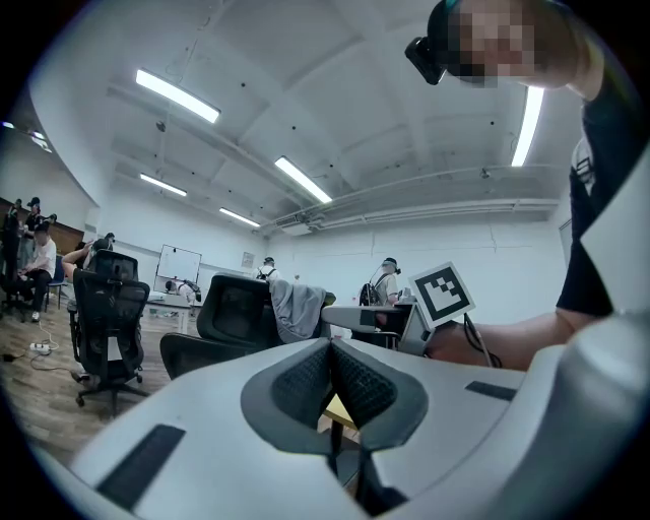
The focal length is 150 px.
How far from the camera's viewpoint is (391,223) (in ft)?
10.976

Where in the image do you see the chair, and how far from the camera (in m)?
(235, 315), 0.304 m

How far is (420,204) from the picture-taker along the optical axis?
2790 mm

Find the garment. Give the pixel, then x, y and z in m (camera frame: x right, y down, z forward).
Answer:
(296,311), at (-0.050, 0.084, 0.246)

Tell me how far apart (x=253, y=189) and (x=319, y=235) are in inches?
88.06

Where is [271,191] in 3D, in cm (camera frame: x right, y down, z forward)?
(-143.2, -183.8, 372.0)

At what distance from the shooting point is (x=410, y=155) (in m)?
2.431

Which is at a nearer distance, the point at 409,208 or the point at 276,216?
the point at 409,208

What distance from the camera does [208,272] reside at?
4.047 metres

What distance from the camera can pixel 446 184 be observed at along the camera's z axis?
252.5 centimetres

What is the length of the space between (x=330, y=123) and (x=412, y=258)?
295.7 centimetres

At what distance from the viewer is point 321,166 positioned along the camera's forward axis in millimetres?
3001

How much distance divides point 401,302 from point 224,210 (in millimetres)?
4640

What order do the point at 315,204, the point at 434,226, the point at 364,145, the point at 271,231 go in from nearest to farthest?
the point at 364,145, the point at 434,226, the point at 315,204, the point at 271,231

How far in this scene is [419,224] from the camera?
9.747 feet

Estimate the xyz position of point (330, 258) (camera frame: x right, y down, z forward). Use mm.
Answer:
(120, -65, 4021)

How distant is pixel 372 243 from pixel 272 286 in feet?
11.404

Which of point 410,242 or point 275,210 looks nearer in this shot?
point 410,242

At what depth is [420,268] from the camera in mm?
2781
